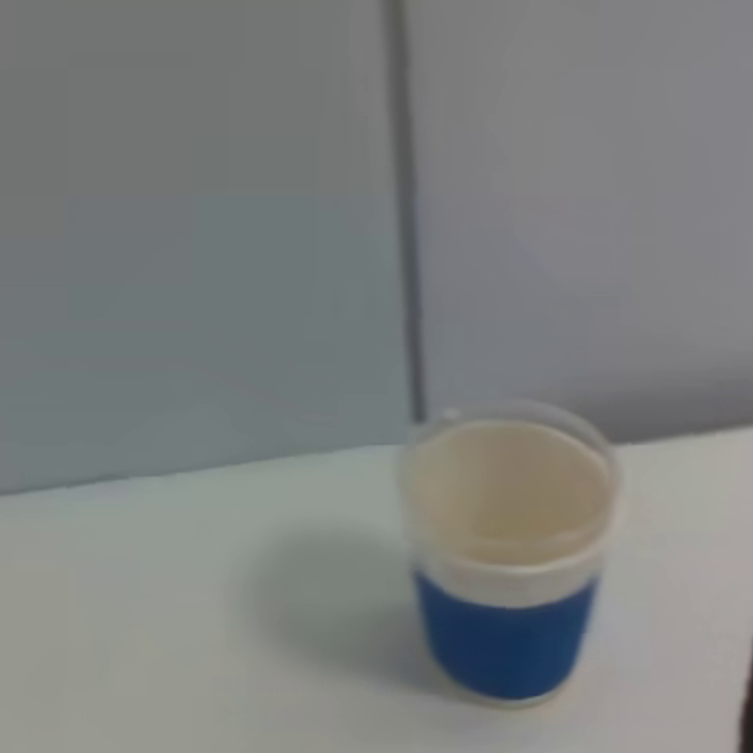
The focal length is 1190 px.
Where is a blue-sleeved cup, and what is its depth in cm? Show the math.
Position in the image: (512, 483)
Edge pixels: (500, 406), (542, 698)
Apparent size = √((542 − 500)² + (698 − 406)²) = 295 px
Actual size ≈ 9.4 cm
Distance = focal length × actual size / apparent size = 1190 × 9.4 / 295 = 37.9 cm
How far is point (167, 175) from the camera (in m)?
0.427
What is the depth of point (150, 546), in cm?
48.0
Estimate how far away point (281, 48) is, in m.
0.398
